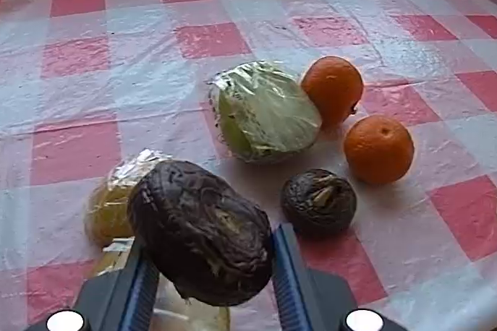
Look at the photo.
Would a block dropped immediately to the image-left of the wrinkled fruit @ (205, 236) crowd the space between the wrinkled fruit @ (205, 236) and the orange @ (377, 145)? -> no
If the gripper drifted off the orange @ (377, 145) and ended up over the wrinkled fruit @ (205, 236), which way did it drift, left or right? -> left
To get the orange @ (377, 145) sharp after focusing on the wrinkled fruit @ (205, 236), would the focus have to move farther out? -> yes
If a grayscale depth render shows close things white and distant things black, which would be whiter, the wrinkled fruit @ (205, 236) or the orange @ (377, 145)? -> the wrinkled fruit
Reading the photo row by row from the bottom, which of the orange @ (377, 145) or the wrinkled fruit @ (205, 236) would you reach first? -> the wrinkled fruit
